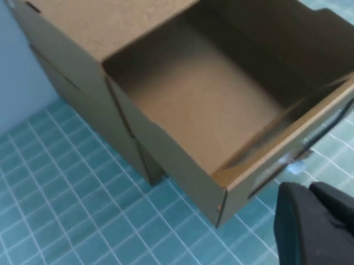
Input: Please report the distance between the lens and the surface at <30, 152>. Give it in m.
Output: 0.691 m.
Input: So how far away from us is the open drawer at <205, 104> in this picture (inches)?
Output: 21.1 in.
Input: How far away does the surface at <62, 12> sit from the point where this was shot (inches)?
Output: 17.0 in.
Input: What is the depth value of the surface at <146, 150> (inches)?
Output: 18.4 in.
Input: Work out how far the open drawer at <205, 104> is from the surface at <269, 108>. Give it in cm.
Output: 10.2 cm.
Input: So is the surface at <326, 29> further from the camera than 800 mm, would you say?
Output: Nope.
